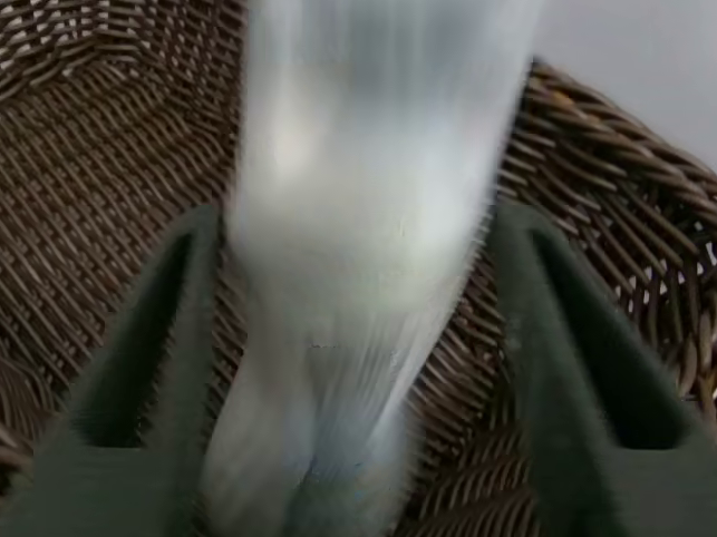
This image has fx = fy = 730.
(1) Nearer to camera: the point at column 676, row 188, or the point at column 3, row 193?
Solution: The point at column 676, row 188 is closer.
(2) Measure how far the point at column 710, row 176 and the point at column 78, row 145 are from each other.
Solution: roughly 226 millimeters
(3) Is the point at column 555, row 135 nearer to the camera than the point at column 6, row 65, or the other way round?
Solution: The point at column 555, row 135.
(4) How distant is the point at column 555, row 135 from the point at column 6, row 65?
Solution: About 217 millimeters apart.
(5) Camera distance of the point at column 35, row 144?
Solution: Depth: 276 millimeters.
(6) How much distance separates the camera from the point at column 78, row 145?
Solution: It's roughly 285 millimeters from the lens.
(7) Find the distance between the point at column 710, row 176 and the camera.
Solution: Its depth is about 213 millimeters.
